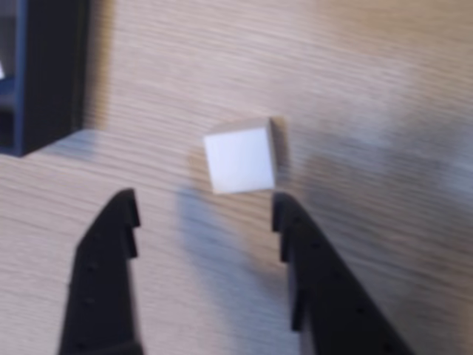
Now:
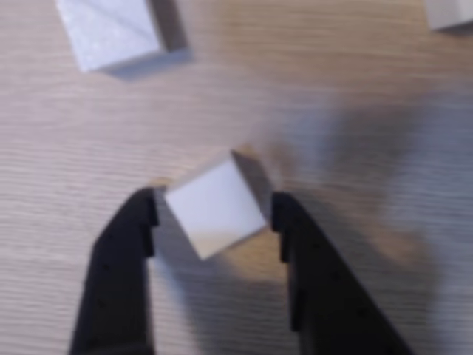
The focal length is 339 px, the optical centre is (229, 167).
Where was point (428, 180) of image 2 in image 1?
out of view
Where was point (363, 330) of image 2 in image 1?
on the gripper
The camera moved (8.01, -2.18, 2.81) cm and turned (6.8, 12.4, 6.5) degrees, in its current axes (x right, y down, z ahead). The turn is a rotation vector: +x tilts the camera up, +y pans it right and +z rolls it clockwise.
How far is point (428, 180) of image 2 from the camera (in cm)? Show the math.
Match in image 1: out of view, so can't triangulate
Depth ≈ 13.0 cm
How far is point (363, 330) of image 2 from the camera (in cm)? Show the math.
Match in image 1: it moves with the camera, so can't triangulate
Depth ≈ 6.5 cm
